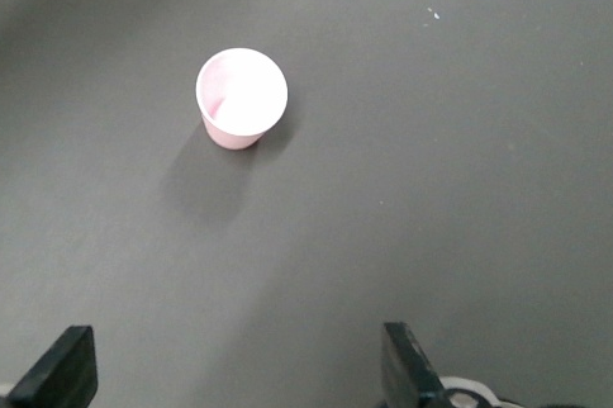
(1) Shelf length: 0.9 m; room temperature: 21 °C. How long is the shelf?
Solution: The shelf is 0.9 m long.
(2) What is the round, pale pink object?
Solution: A small cup
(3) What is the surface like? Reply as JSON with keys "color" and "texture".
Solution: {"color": "grey", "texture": "smooth and matte"}
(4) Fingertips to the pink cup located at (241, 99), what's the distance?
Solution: Something like 322 mm.
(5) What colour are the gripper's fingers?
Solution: The gripper's fingers are black.
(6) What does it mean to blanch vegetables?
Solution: Boil briefly, then cool in ice water
